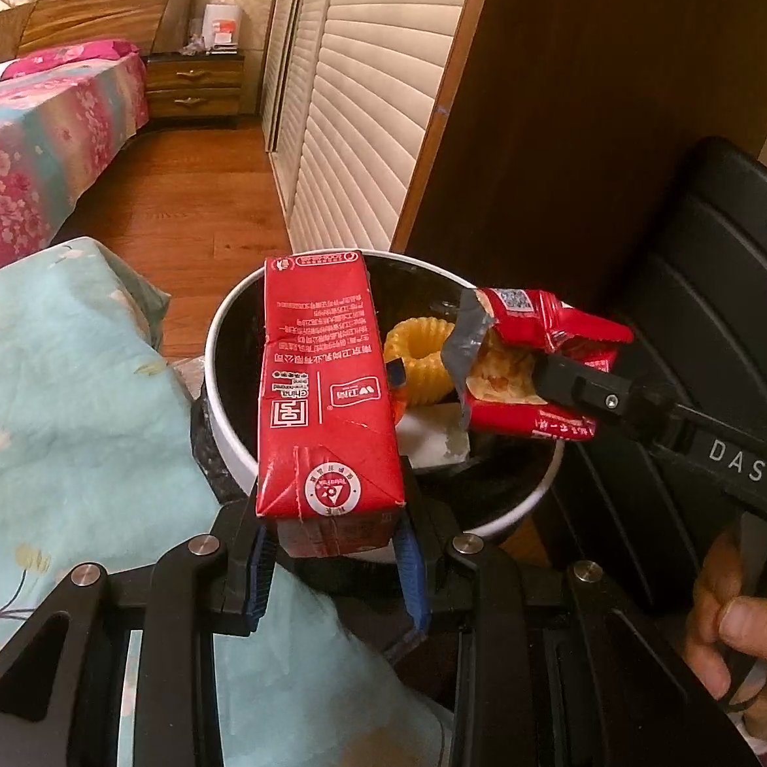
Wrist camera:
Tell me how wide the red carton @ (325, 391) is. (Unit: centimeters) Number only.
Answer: 3.0
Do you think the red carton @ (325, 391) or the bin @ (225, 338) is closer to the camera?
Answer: red carton
